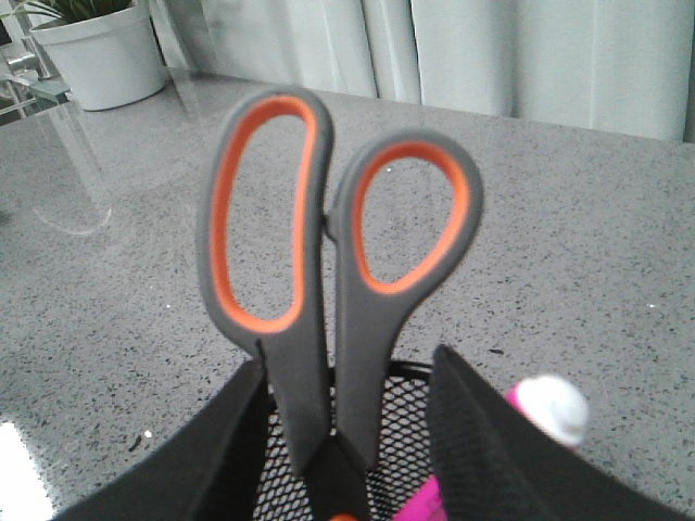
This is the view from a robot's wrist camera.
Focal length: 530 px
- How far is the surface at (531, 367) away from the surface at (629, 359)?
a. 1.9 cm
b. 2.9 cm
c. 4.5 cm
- c
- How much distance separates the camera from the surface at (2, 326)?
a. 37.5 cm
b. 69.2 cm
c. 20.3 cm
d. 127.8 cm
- a
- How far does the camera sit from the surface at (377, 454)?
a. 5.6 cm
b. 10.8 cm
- b
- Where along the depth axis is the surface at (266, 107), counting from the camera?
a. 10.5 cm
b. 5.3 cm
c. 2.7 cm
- a
